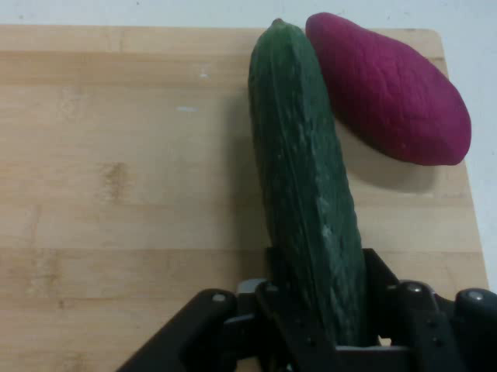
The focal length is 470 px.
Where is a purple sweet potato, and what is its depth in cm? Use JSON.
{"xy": [388, 88], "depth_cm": 22.1}
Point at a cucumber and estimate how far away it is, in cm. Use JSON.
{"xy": [311, 201], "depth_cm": 15.3}
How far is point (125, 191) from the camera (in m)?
0.238
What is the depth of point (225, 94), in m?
0.261
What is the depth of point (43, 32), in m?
0.279
